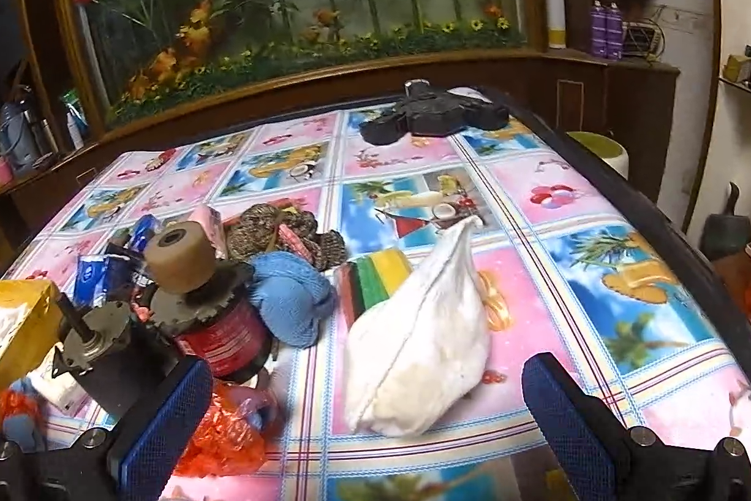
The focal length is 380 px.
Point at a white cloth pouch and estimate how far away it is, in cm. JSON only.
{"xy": [424, 338], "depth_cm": 15.2}
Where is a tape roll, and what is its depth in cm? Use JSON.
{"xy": [179, 258], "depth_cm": 15.7}
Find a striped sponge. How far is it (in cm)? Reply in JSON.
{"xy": [375, 276], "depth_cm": 23.4}
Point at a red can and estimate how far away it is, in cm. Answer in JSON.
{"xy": [228, 338], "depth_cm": 18.5}
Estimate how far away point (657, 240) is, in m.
0.229
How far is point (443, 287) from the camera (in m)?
0.163
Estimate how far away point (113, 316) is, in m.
0.181
